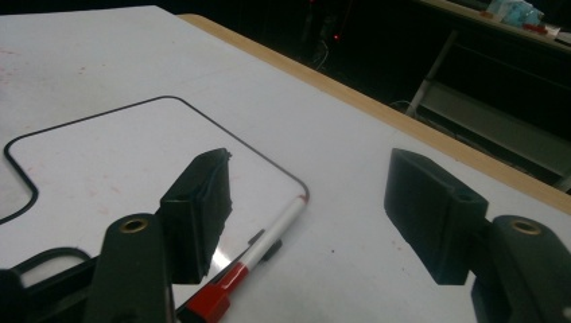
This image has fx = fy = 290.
What distance separates the marker near [270, 238] from the camera?
Answer: 20.7 centimeters
Next, the distance between the marker near [270, 238] and the board near [120, 167].
Answer: 13.5 centimeters
Tell me the distance from the viewpoint to the board near [120, 167].
Answer: 23.5 centimeters
closer one? point [59, 264] / point [568, 156]
Answer: point [59, 264]
